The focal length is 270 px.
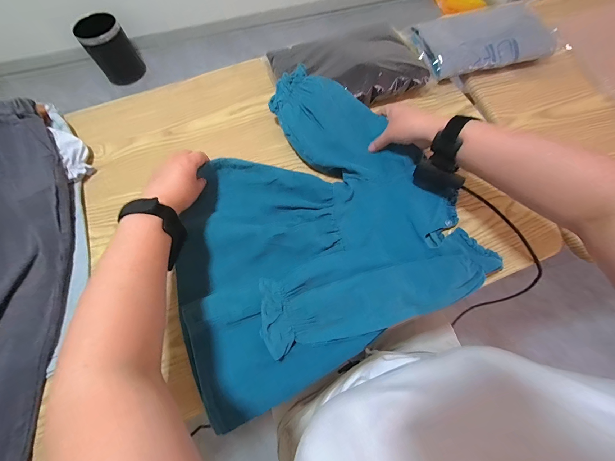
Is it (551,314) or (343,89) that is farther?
(551,314)

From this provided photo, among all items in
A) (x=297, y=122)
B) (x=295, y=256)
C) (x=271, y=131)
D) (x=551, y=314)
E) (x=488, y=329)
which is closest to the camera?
(x=295, y=256)

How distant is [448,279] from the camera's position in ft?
1.203

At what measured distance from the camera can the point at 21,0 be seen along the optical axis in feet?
5.214

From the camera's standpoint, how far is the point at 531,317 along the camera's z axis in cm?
107.2

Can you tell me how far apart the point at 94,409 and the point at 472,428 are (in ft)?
0.891

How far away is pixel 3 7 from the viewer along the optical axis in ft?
5.197

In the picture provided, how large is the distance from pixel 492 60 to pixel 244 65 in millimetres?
491

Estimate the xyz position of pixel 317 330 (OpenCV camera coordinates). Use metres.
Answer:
(0.013, 0.132, 0.356)

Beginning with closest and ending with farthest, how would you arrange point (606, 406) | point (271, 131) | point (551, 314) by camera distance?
1. point (606, 406)
2. point (271, 131)
3. point (551, 314)

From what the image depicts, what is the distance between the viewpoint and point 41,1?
1617mm

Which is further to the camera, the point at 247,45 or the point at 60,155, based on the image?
the point at 247,45

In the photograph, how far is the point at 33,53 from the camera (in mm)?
1713

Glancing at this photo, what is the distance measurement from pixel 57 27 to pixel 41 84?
364 millimetres

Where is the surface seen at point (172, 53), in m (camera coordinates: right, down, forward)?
(-0.842, -1.105, 1.692)

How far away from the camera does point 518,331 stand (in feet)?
3.592

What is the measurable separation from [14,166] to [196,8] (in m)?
1.969

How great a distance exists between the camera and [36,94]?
5.617 feet

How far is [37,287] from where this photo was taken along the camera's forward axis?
15.49 inches

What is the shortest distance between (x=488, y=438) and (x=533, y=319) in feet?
3.886

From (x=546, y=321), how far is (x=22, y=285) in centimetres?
150.9

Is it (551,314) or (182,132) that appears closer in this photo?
(182,132)

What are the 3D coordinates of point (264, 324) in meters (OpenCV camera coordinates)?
(-0.055, 0.122, 0.350)
